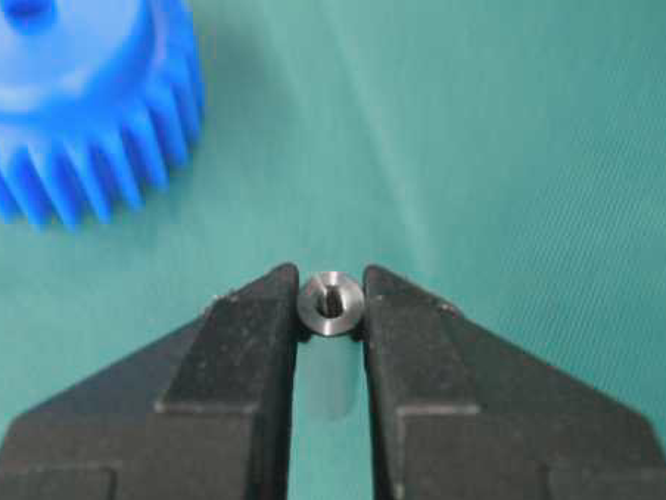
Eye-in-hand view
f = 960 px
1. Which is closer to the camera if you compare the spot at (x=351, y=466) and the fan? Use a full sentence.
The camera can't see the fan from here.
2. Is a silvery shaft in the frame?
yes
